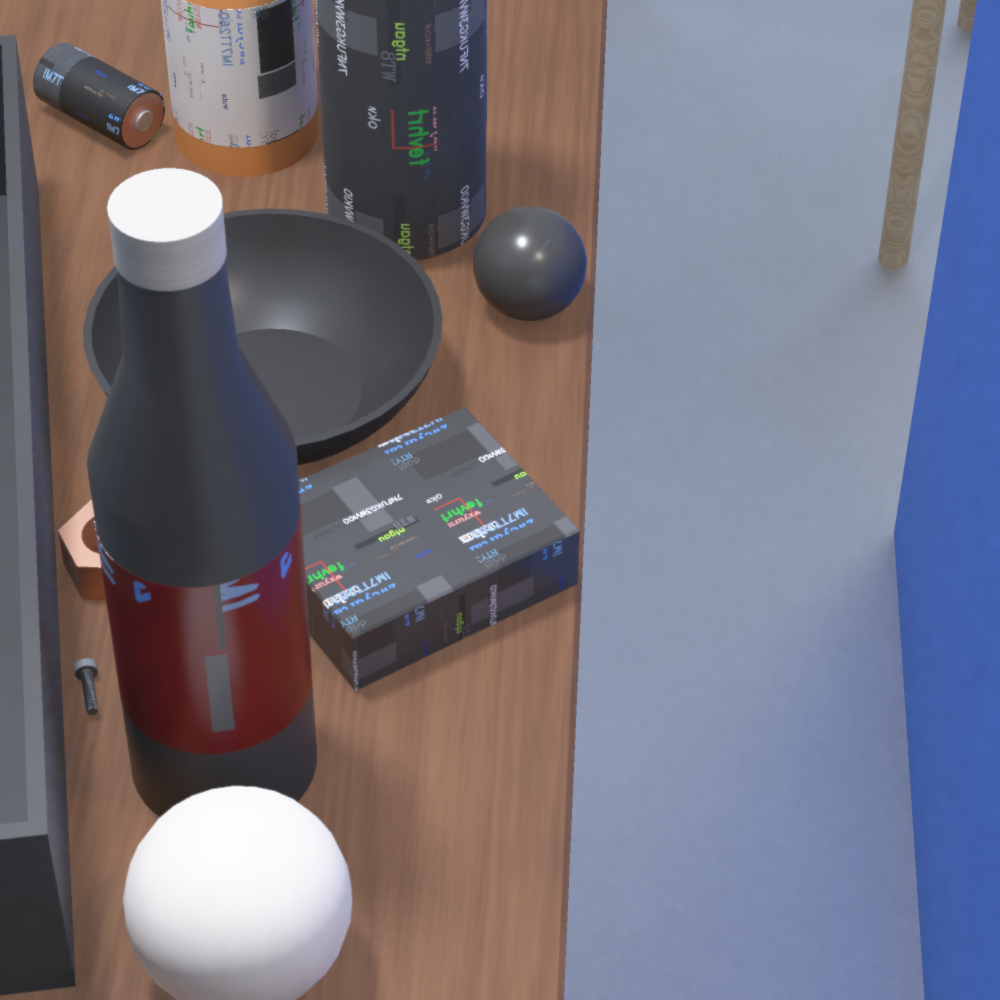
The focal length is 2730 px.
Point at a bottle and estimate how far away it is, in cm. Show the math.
Position in the image: (198, 517)
Opposite edges: (92, 501), (298, 477)
Size in pixels = √((298 - 92)² + (501 - 477)²) = 207 px
Physical size ≈ 5.9 cm
Distance from the camera = focal length × physical size / size in pixels = 2730 × 5.9 / 207 = 77.8 cm
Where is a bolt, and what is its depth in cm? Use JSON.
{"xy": [86, 676], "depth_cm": 89.9}
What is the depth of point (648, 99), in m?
2.660
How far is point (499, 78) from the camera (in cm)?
113.6
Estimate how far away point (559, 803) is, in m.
0.870
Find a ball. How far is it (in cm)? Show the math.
Position in the image: (237, 897)
Opposite edges: (124, 893), (351, 893)
Size in pixels = 351 - 124 = 227 px
Physical size ≈ 6.5 cm
Distance from the camera = focal length × physical size / size in pixels = 2730 × 6.5 / 227 = 78.2 cm
